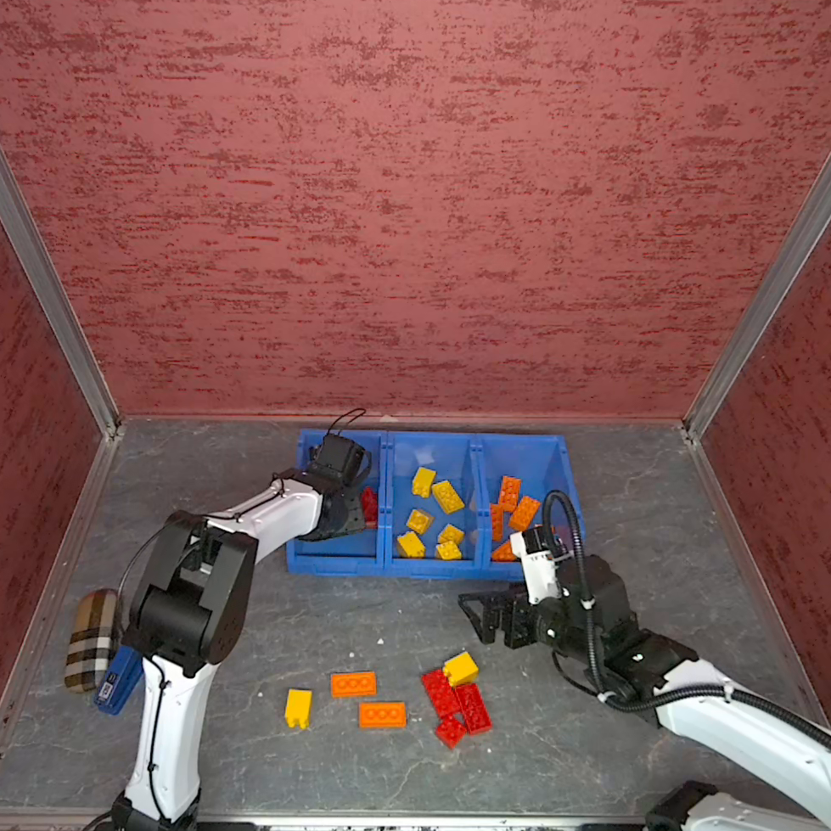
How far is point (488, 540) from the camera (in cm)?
95.0
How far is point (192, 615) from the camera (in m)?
0.571
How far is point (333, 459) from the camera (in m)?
0.850
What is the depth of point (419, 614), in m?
0.974
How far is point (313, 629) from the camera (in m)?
0.958
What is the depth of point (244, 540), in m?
0.586
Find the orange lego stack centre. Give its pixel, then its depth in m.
(370, 715), 0.868 m
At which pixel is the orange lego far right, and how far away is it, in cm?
(511, 485), 112.0 cm
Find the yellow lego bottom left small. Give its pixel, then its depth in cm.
(299, 704), 85.9 cm
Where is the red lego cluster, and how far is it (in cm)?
(459, 709), 86.4 cm
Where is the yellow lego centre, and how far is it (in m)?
(461, 669), 0.892 m
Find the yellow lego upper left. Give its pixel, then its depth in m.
(413, 548), 1.006 m
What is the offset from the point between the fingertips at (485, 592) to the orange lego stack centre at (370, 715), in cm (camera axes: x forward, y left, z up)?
1.6, 16.0, -17.7
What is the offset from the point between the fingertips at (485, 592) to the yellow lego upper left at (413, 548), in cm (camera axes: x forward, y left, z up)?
15.4, 9.1, 4.3
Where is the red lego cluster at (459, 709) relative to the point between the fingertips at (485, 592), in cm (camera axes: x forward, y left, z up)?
1.2, 3.5, -16.7
